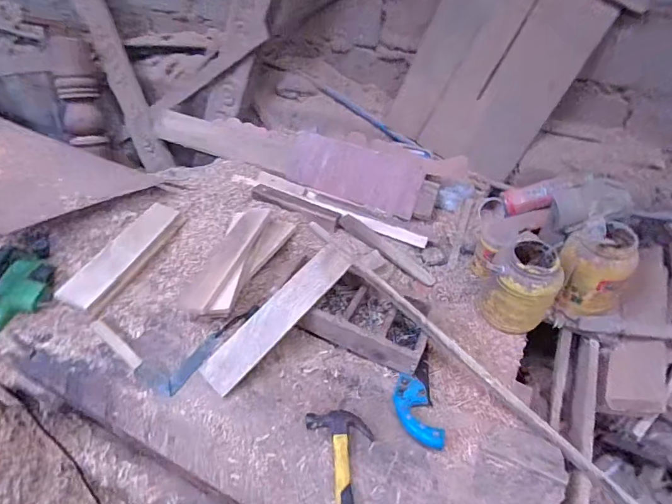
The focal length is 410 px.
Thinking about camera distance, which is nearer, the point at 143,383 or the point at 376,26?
the point at 143,383

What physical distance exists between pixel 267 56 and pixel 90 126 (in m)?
0.873

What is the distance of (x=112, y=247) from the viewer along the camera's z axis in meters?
1.129

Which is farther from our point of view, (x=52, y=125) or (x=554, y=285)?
(x=52, y=125)

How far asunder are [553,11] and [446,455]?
1.137 meters

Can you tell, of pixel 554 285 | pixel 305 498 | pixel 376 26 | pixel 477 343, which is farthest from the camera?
pixel 376 26

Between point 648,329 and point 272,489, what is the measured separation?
1.123 metres

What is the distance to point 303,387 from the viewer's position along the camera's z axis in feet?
2.932

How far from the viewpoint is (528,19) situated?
110.6 centimetres

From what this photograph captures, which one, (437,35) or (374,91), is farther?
(374,91)

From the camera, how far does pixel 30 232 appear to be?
1.120 m

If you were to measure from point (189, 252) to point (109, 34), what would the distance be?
1109 mm

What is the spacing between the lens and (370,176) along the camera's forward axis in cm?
129.7

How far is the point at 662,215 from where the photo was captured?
1.189 metres

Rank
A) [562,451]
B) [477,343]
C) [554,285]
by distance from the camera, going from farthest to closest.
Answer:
1. [477,343]
2. [554,285]
3. [562,451]

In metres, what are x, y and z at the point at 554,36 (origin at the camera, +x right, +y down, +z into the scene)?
(0.592, -0.582, 1.118)

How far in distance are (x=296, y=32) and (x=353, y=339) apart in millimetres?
1096

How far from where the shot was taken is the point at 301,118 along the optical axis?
153.3 centimetres

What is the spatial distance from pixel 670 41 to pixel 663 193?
0.391 m

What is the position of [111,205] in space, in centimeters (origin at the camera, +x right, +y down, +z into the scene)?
(-65.1, -13.6, 119.7)

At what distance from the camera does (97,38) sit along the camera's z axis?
1669mm

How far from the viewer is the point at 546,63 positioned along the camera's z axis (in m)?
1.156

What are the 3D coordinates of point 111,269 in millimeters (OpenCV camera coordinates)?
(-591, 47, 1087)
